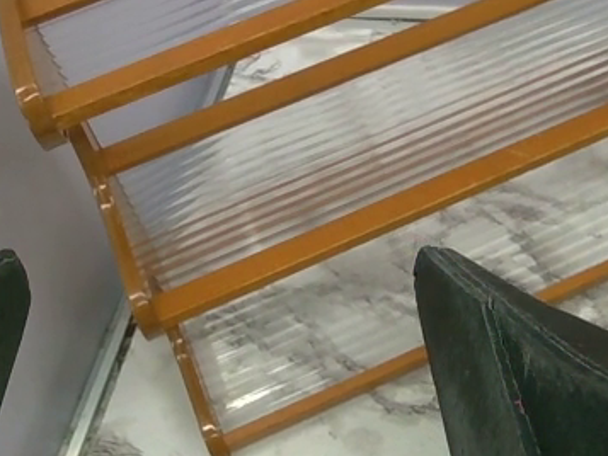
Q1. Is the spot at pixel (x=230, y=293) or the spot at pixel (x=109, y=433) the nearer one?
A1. the spot at pixel (x=230, y=293)

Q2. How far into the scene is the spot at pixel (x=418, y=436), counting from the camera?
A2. 49.2 cm

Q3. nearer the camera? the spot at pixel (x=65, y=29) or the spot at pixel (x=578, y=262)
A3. the spot at pixel (x=65, y=29)

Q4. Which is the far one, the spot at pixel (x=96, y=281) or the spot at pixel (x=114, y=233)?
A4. the spot at pixel (x=96, y=281)

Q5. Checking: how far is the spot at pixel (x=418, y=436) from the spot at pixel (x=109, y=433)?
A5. 23.0 cm

